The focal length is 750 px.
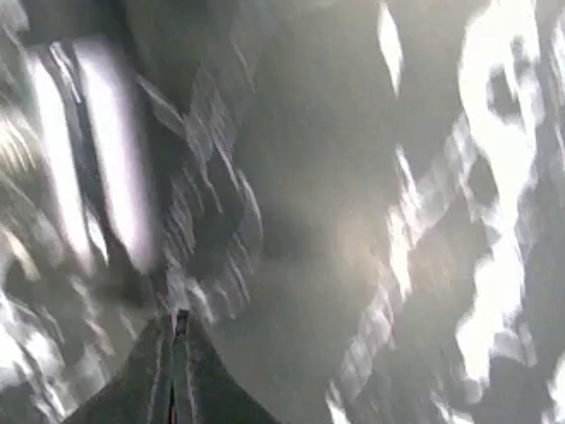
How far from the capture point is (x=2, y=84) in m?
0.156

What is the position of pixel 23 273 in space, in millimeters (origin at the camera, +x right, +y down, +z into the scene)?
(-62, 15, 171)

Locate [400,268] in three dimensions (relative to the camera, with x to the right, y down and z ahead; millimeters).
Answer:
(26, 13, 176)

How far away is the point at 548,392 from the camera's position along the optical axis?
19.0 cm

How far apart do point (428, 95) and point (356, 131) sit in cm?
1.6

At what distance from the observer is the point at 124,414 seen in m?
0.090

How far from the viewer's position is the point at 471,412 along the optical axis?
190 mm

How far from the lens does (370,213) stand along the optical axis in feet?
0.560

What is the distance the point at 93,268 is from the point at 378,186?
6.8 cm

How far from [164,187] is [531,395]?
0.103m

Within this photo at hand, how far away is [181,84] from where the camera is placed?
15.8 cm

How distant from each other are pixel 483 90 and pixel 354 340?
0.064m

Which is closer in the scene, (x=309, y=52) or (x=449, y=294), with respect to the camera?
(x=309, y=52)

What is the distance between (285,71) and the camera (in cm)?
15.9

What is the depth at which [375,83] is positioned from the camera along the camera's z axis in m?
0.161

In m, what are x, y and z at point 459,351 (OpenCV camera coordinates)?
(0.042, 0.033, 0.184)

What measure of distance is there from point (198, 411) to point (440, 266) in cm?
9.6

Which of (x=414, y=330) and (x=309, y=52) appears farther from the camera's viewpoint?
(x=414, y=330)

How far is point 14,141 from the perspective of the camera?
0.160 meters

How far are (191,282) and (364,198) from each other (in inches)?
1.74
